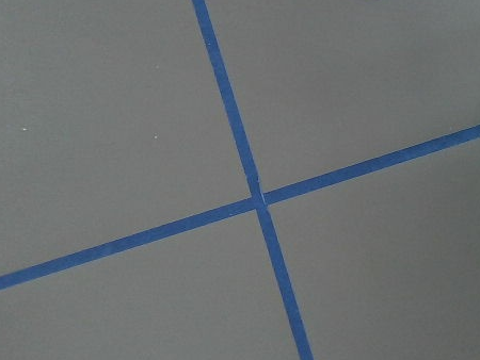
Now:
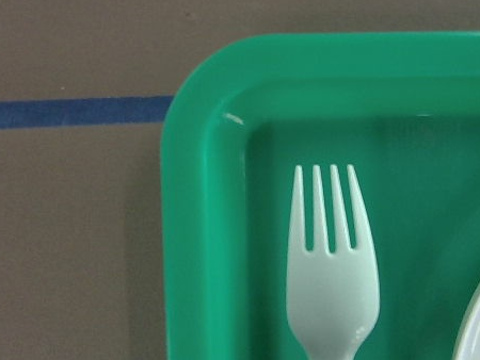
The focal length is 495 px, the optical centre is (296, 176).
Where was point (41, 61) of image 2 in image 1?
[434, 120]
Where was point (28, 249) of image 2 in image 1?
[452, 206]
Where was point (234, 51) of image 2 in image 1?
out of view
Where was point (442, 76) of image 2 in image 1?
out of view
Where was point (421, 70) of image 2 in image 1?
out of view
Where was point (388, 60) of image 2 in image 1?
out of view
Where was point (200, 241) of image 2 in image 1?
out of view
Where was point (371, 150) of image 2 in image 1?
out of view
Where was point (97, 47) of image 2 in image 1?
[457, 107]
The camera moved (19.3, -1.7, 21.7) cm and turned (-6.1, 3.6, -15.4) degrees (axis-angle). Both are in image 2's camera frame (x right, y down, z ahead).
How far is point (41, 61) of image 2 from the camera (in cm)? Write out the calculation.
Match in image 1: (434, 120)
Lens distortion: small
Corrected for the turn = (434, 120) rotated by (6.1, -3.6, 15.4) degrees = (420, 103)
Disparity in x = 420 - 41 = 379 px
Pixels from centre = 420 - 296 = 124 px
Depth = (focal length × move right - pixels from centre × move ahead) / disparity = (495 × 19.3 - 124 × 21.7) / 379 = (9553.5 - 2690.8) / 379 = 6862.7 / 379 = 18.1 cm
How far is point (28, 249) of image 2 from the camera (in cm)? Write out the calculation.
Match in image 1: (452, 206)
Lens distortion: small
Corrected for the turn = (452, 206) rotated by (6.1, -3.6, 15.4) degrees = (412, 189)
Disparity in x = 412 - 28 = 384 px
Pixels from centre = 412 - 296 = 116 px
Depth = (focal length × move right - pixels from centre × move ahead) / disparity = (495 × 19.3 - 116 × 21.7) / 384 = (9553.5 - 2517.2) / 384 = 7036.3 / 384 = 18.3 cm
